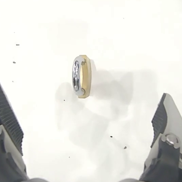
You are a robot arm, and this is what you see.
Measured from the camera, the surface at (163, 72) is 192 mm away.
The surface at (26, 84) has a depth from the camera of 215 mm.
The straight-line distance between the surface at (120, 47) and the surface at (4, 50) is 155 mm.
